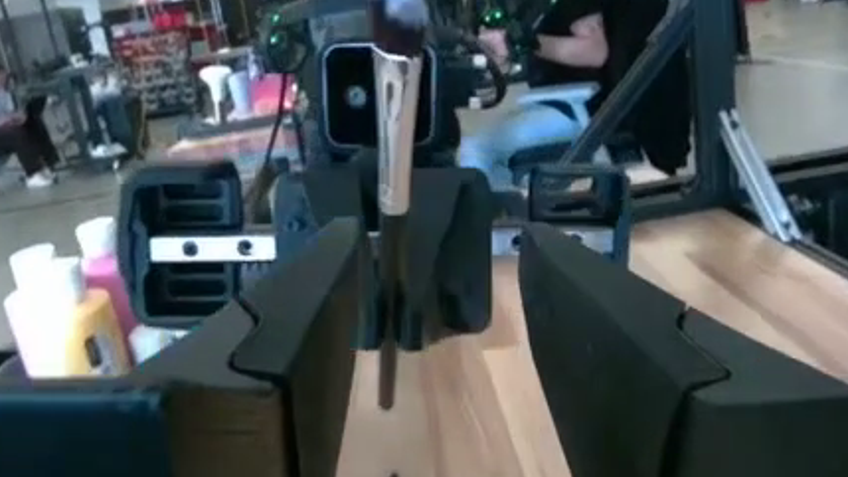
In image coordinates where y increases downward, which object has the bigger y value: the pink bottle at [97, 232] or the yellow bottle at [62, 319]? the yellow bottle
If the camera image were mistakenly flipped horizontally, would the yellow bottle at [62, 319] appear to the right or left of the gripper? right
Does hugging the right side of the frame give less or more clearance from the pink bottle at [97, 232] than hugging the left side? more
